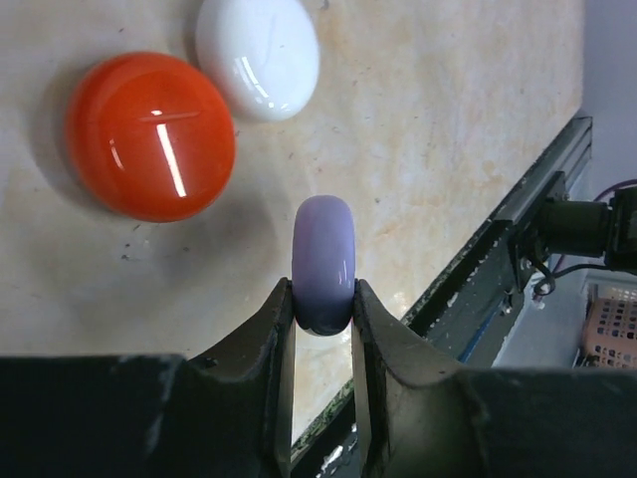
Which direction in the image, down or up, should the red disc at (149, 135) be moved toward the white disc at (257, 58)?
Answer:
Up.
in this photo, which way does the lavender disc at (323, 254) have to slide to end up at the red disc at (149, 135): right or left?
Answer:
Left.
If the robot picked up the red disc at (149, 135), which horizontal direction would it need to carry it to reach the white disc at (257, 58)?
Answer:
Right.
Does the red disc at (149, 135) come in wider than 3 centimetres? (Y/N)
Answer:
Y.
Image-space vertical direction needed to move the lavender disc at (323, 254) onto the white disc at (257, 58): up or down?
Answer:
Up.
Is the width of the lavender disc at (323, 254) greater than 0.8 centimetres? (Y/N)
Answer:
Y.
